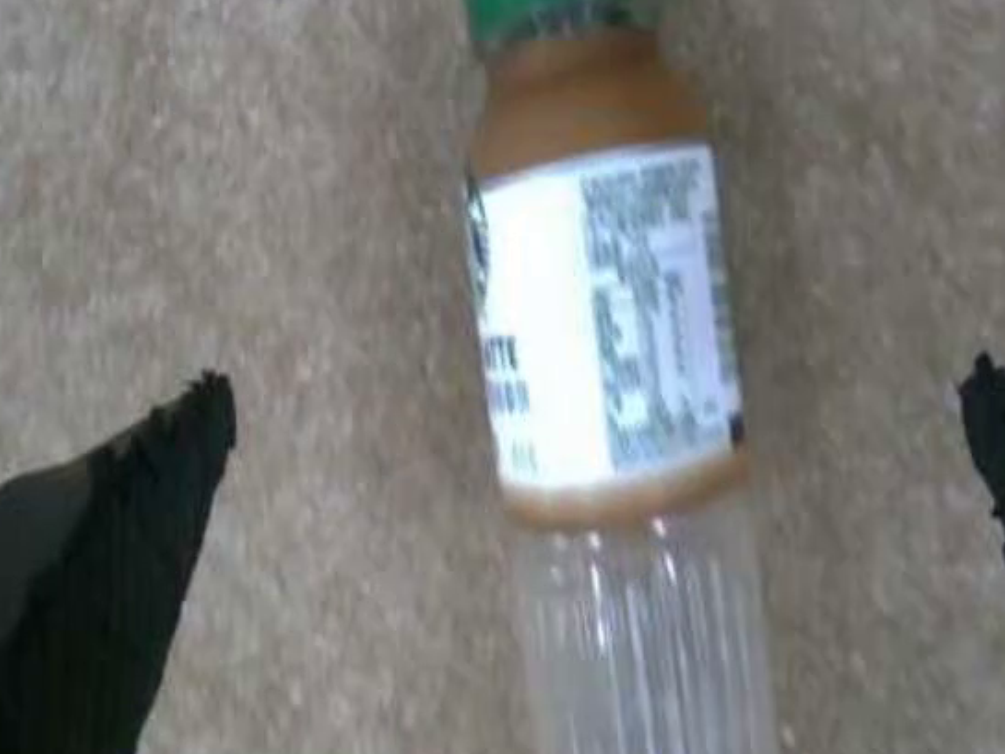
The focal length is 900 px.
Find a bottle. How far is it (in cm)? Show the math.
Location: (594, 200)
Edges: (496, 447), (742, 419)
Size in the image = sqrt((742 - 496)^2 + (447 - 419)^2) = 248 px
Physical size ≈ 5.3 cm
Distance = focal length * physical size / size in the image = 900 * 5.3 / 248 = 19.2 cm
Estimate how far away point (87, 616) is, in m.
0.089
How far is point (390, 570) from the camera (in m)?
0.237
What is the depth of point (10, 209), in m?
0.244
